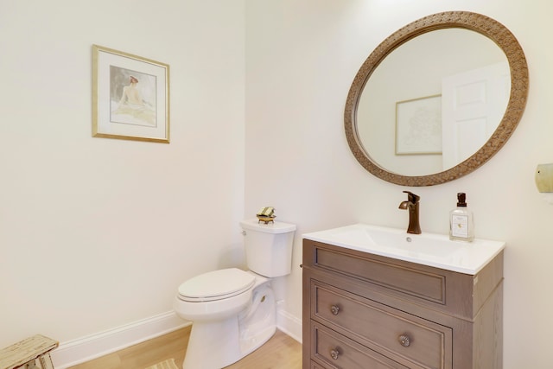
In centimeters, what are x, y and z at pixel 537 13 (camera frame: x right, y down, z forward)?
(98, -64, 101)

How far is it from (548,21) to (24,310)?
9.26 ft

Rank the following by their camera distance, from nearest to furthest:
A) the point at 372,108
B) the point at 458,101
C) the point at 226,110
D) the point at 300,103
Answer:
the point at 458,101, the point at 372,108, the point at 300,103, the point at 226,110

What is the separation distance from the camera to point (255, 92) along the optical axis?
2.31 metres

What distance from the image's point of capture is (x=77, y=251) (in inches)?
66.5

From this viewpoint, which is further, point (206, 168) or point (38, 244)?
point (206, 168)

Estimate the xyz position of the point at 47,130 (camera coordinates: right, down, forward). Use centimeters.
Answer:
(-135, -32, 159)

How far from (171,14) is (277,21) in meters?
0.80

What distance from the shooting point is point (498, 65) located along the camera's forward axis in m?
1.10

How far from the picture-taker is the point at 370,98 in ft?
4.95

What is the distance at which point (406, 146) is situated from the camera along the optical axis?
4.51ft

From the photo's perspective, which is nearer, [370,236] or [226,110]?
[370,236]

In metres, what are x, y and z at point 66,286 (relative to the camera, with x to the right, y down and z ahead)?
(-1.29, 0.63, 1.66)

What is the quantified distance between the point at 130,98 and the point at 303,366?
194cm

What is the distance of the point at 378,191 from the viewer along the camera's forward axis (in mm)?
1464

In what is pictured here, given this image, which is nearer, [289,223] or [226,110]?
[289,223]

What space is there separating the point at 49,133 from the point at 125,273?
100cm

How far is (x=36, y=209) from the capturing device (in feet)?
5.14

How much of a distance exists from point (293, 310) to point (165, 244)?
1.06 metres

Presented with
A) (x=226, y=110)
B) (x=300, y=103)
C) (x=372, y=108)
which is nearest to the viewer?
(x=372, y=108)

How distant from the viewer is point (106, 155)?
178cm

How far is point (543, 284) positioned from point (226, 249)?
1.97 metres

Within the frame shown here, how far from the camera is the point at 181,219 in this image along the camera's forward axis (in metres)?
2.10
